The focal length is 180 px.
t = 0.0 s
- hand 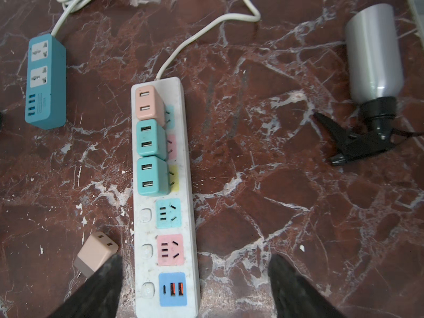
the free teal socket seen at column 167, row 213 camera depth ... 236 millimetres
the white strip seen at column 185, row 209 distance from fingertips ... 139 millimetres
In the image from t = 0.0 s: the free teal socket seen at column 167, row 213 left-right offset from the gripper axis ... 32 millimetres left
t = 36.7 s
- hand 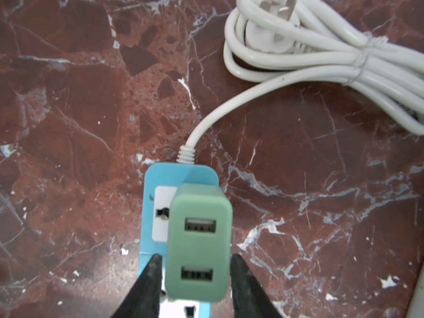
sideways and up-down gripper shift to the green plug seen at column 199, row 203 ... 3 millimetres right; 41 millimetres up
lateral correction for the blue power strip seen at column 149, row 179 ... Left
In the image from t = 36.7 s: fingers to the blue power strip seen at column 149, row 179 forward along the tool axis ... 38 millimetres
